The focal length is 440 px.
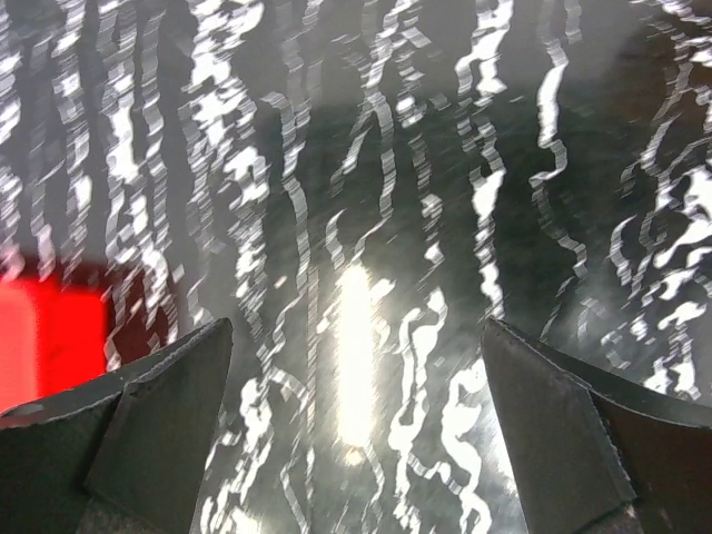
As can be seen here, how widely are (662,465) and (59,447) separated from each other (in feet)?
0.287

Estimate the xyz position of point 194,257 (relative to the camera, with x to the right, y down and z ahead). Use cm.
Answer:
(-14.3, -1.2, 37.3)

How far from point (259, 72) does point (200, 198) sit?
11.2 centimetres

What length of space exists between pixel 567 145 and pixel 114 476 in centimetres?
28.4

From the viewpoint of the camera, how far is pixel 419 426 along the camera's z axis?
318 millimetres

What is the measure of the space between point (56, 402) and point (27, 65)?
48.9cm

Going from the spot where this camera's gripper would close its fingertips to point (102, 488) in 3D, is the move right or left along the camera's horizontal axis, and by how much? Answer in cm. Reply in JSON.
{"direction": "left", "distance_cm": 4.3}

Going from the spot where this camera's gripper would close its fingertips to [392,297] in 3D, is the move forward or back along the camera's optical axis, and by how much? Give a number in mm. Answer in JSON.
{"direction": "forward", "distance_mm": 168}

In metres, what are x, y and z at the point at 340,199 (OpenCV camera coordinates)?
(-0.014, -0.053, 0.324)

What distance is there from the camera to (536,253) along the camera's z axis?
11.09 inches

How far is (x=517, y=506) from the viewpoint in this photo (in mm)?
299

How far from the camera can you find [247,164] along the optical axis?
1.140 feet

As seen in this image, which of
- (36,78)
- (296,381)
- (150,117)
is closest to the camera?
(296,381)

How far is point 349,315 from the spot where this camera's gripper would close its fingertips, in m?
0.181

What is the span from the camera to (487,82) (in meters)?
0.283

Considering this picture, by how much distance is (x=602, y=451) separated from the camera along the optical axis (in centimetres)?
7.5

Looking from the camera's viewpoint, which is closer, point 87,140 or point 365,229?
point 365,229

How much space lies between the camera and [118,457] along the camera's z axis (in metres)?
0.080

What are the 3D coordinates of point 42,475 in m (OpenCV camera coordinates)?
(-0.045, 0.029, 0.061)

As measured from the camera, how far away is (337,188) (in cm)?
32.4

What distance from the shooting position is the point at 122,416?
8.1cm

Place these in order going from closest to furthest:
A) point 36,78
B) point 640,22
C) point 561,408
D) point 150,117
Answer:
1. point 561,408
2. point 640,22
3. point 150,117
4. point 36,78

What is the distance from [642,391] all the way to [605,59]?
0.819ft

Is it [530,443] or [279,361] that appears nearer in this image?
[530,443]

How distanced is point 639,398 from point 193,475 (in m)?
0.107

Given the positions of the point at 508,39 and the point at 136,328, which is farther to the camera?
the point at 136,328

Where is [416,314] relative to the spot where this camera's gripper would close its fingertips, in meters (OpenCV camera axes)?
(0.042, 0.011, 0.162)
